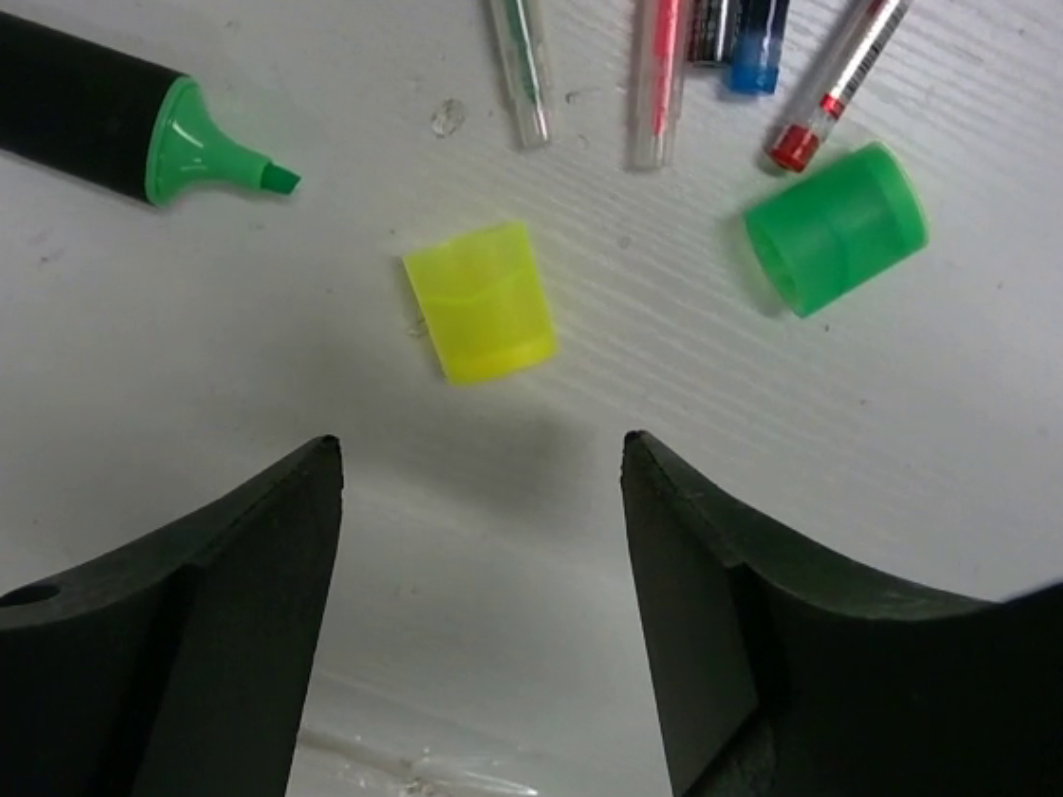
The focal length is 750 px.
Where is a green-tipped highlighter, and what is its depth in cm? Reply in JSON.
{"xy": [111, 118], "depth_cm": 14.5}
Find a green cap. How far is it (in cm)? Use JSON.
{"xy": [849, 222], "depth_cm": 15.6}
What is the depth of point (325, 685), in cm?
19.5
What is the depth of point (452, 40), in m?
0.157
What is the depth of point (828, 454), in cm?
18.3
